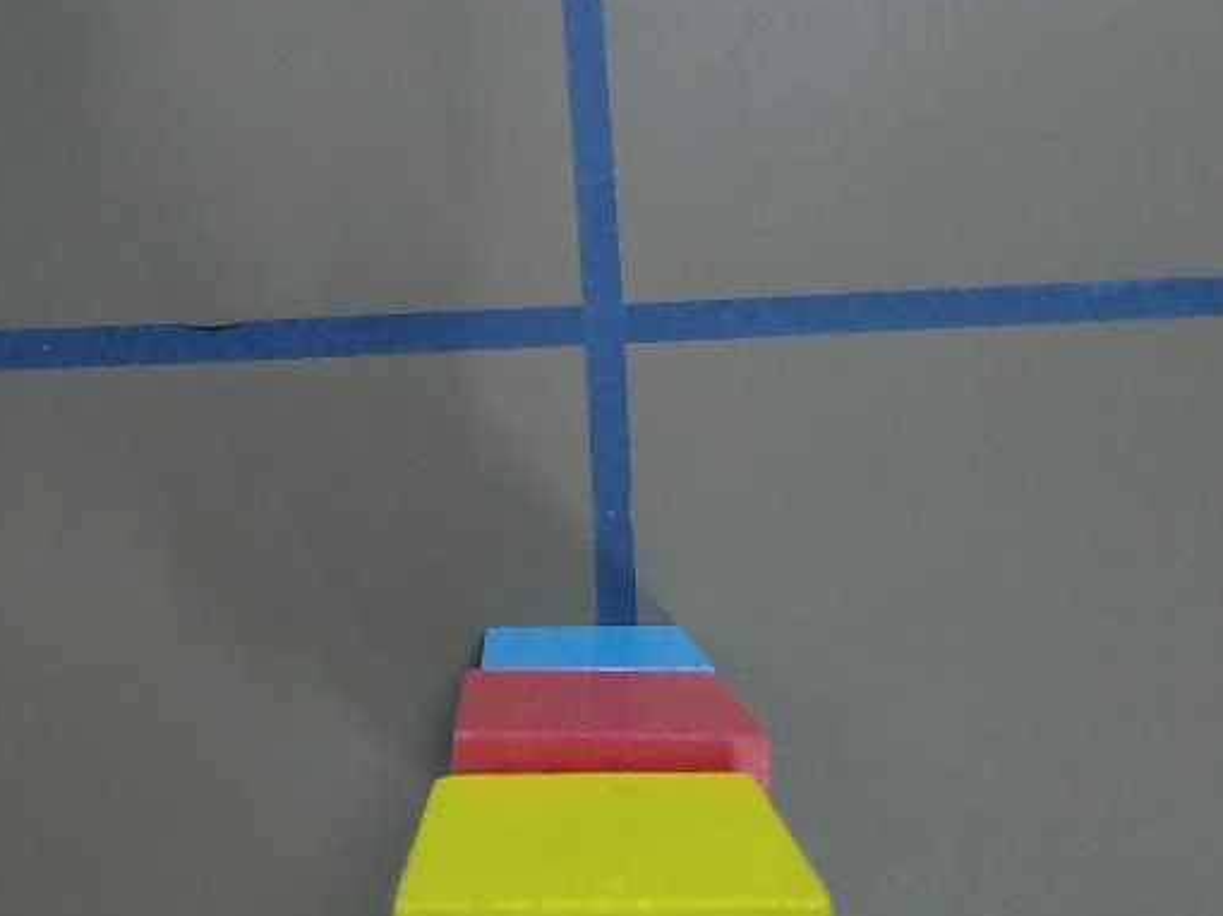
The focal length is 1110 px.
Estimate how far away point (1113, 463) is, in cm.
27.7
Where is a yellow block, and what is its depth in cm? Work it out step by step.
Pixel: (535, 874)
Opposite edges: (406, 871), (814, 871)
Size in pixels = 814 - 406 = 408 px
Physical size: about 5.3 cm
Distance = focal length * physical size / size in pixels = 1110 * 5.3 / 408 = 14.4 cm
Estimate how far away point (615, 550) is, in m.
0.28
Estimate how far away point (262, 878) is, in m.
0.27
